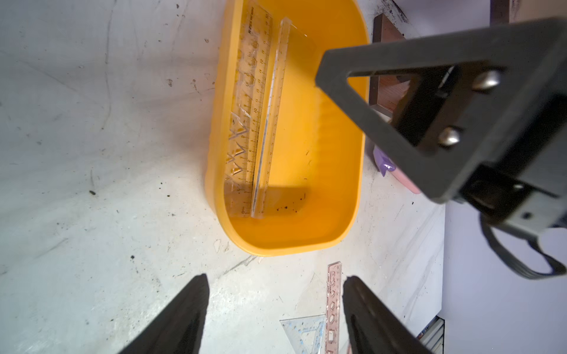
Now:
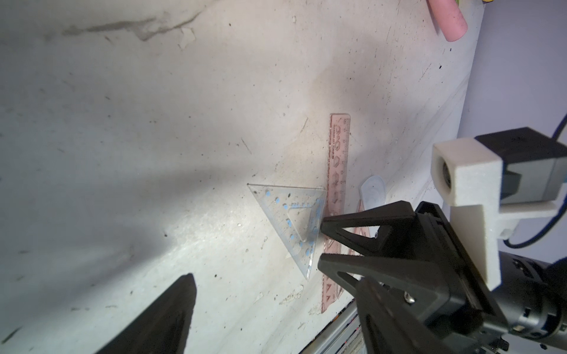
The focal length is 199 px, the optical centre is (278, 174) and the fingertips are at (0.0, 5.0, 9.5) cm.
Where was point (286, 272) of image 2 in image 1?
out of view
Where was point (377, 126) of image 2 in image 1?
[363, 262]
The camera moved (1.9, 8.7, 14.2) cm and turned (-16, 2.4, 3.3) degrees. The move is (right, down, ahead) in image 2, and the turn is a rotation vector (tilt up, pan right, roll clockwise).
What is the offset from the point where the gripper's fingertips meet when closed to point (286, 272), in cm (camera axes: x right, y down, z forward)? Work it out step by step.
Same point in image 1: out of view, so can't triangulate
Estimated depth ~ 18.0 cm
Right of the camera ~ 0.7 cm
Down from the camera ~ 8.3 cm
From the fingertips = (right, down, depth) - fingertips = (0.7, 8.3, 18.0) - (0.0, 5.0, 9.5) = (0.7, 3.3, 8.5) cm
Between the fingers? no
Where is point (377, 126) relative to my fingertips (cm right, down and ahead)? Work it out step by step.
Same point in image 1: (363, 262)
Lens distortion: small, but non-square pixels can throw off triangulation
Estimated depth ~ 24.1 cm
Right of the camera ~ 12.0 cm
Down from the camera ~ -5.4 cm
From the fingertips = (right, down, depth) - fingertips = (12.0, -5.4, 24.1) - (0.0, 5.0, 9.5) = (12.0, -10.4, 14.6) cm
Between the fingers? no
